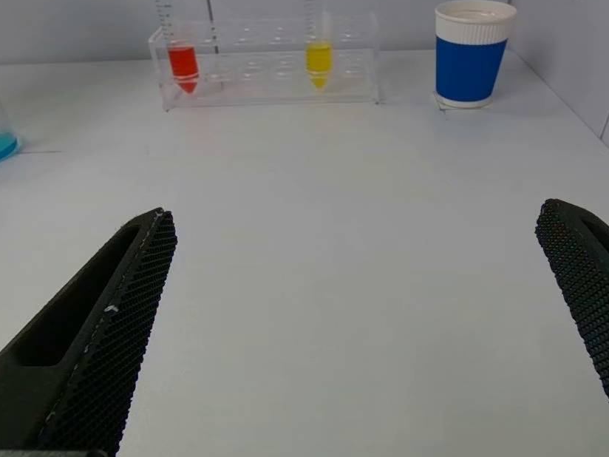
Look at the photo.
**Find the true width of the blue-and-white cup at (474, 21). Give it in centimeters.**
about 6.3 cm

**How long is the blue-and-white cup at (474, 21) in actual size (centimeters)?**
about 10.8 cm

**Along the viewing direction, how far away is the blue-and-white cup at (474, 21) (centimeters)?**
about 44.3 cm

